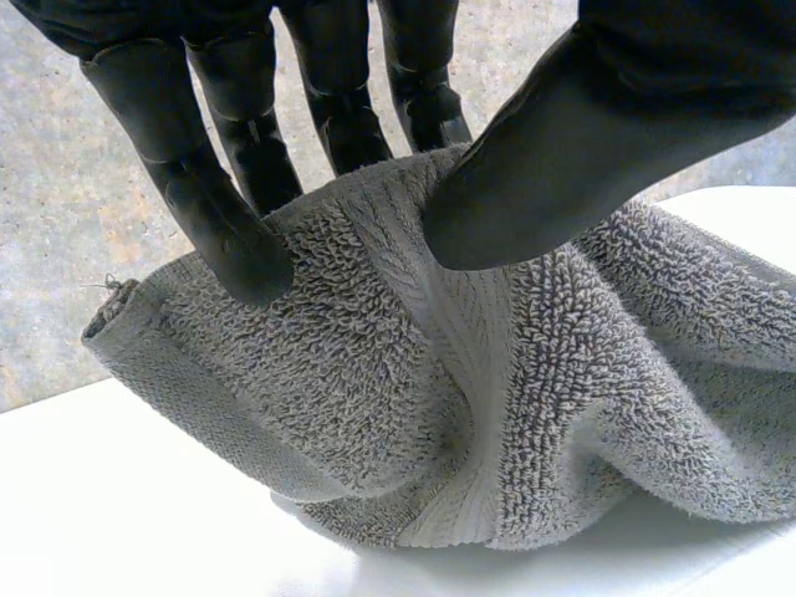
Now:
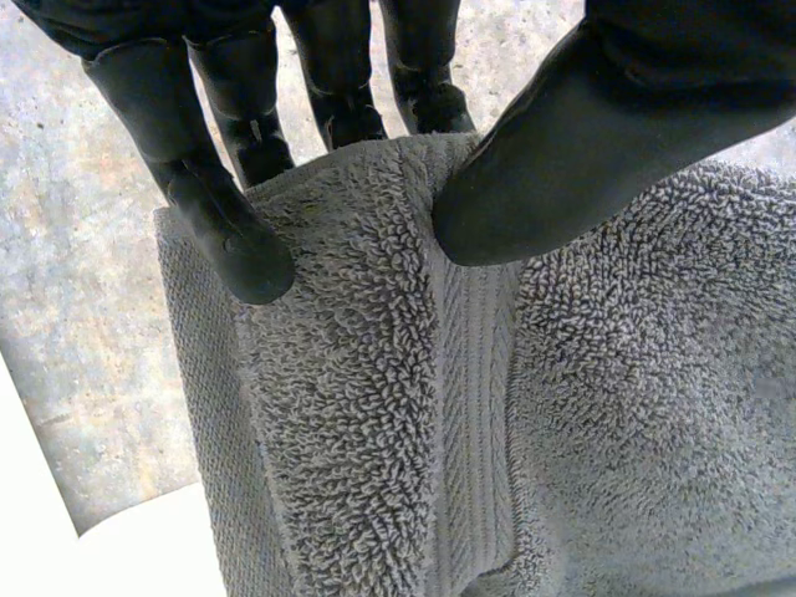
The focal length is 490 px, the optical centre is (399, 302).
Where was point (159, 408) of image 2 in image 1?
[24, 312]
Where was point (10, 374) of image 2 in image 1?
out of view
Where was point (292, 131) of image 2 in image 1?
hidden
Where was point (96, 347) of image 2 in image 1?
out of view
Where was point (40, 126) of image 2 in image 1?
out of view
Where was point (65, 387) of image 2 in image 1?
out of view
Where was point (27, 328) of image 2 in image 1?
out of view
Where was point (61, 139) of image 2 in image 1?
out of view
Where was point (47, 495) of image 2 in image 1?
out of view
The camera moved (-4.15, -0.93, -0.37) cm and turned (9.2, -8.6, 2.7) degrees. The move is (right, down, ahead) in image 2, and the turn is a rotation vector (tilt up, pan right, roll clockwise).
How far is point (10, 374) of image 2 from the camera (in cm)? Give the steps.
Same point in image 1: out of view, so can't triangulate
Depth ≈ 56.7 cm
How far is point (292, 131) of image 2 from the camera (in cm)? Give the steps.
Same point in image 1: hidden, so can't triangulate
Depth ≈ 62.0 cm
